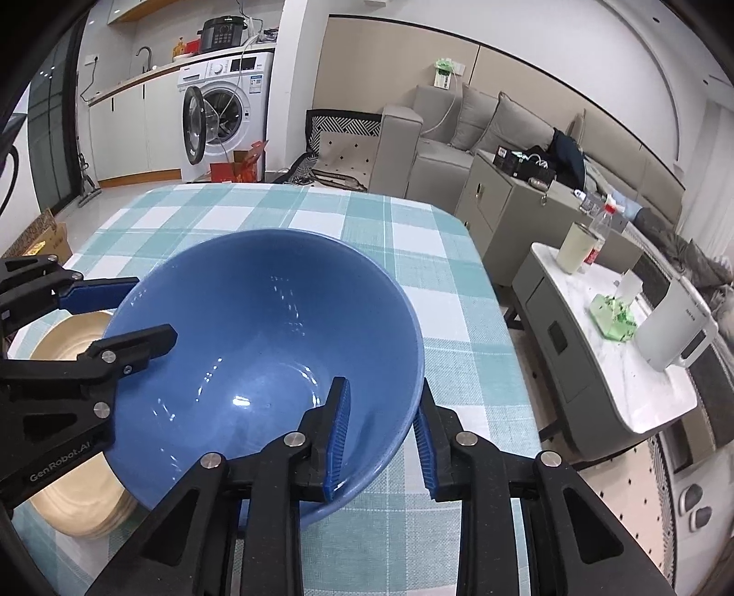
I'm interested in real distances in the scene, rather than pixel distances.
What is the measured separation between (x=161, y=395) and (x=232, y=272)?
9.4 centimetres

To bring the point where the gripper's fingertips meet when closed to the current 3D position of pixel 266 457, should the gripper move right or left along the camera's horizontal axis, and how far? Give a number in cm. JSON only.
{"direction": "left", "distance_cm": 3.3}

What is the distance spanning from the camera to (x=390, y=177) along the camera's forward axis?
127.2 cm

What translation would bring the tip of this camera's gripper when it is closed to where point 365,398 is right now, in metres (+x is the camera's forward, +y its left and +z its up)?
(0.015, 0.009, -0.006)

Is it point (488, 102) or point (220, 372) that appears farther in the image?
point (488, 102)

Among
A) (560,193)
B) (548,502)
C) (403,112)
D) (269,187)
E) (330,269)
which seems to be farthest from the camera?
(403,112)

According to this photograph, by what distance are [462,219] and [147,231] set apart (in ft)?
3.56

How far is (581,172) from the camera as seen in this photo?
1.10m

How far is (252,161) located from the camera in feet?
4.06

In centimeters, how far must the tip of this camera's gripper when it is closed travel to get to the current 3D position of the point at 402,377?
1.6

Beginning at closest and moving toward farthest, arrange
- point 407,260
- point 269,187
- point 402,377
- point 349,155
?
1. point 402,377
2. point 407,260
3. point 269,187
4. point 349,155

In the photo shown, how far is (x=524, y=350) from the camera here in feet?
3.00

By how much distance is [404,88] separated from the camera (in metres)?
1.45

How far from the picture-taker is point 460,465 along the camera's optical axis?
6.9 cm

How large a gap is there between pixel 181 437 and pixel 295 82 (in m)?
1.70

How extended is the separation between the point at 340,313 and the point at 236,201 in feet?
1.24

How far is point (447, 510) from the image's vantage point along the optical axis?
16.5 cm

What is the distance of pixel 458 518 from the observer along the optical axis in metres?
0.16

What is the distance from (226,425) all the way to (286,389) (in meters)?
0.05

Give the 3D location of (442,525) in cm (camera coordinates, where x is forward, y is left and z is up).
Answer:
(15.6, -4.4, -14.9)

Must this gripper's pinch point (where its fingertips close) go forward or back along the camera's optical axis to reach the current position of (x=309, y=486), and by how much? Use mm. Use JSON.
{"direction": "back", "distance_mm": 68}

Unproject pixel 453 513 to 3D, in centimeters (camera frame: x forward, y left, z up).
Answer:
(16.3, -5.3, -14.3)

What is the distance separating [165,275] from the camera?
136 mm

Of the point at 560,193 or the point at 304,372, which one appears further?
the point at 560,193

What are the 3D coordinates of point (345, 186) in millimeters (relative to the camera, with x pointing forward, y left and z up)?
(1568, 212, 789)

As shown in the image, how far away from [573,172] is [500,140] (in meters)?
0.46
